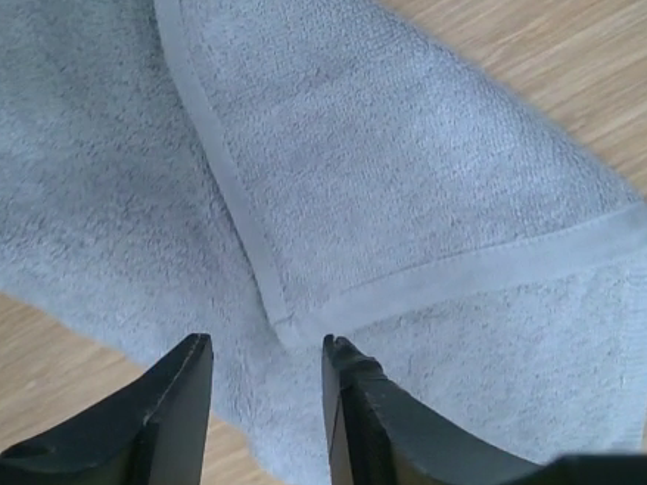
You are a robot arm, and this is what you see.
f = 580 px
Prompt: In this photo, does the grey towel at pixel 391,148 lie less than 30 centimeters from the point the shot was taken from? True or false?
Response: true

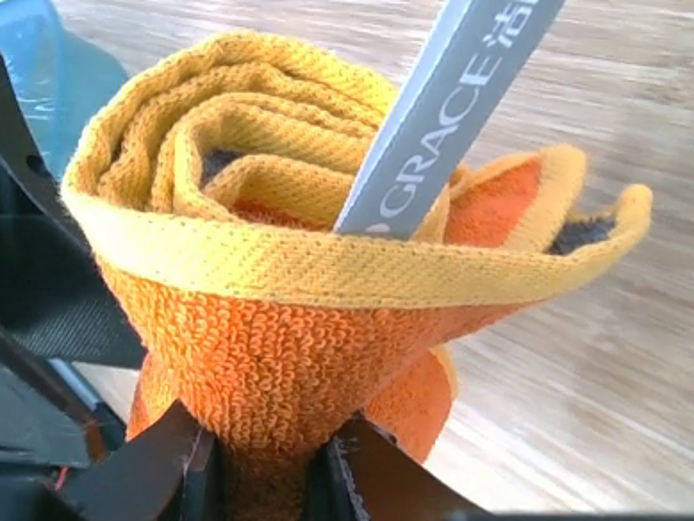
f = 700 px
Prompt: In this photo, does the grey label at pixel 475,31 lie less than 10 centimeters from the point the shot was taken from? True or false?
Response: true

